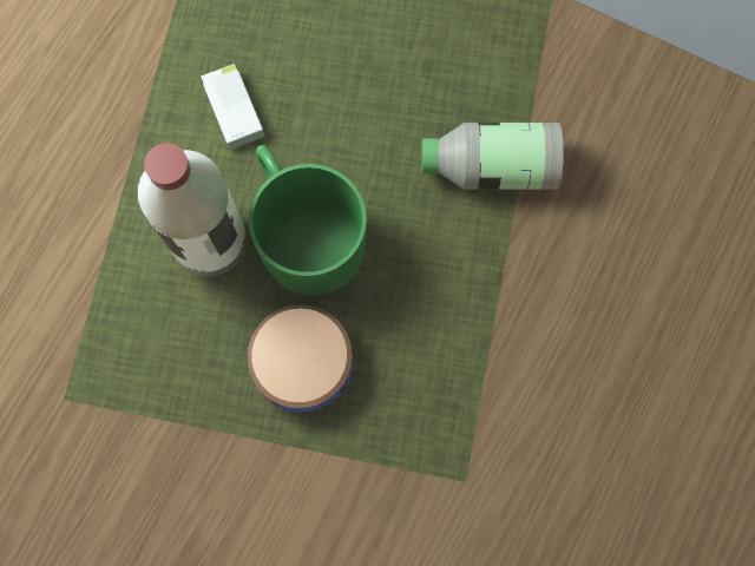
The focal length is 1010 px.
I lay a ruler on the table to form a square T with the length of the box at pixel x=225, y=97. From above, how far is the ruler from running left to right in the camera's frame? 22°.
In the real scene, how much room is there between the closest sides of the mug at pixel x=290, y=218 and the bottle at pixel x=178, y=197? 0.012m.
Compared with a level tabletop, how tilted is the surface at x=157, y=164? 0°.
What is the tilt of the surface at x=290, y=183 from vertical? 1°.
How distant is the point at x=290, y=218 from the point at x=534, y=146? 0.218m.
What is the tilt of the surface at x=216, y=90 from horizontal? 0°.
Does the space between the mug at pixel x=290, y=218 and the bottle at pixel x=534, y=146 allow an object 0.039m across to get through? Yep.
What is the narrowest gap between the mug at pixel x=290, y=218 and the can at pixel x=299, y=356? 0.013m.
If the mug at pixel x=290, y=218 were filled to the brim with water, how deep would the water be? 0.076m.
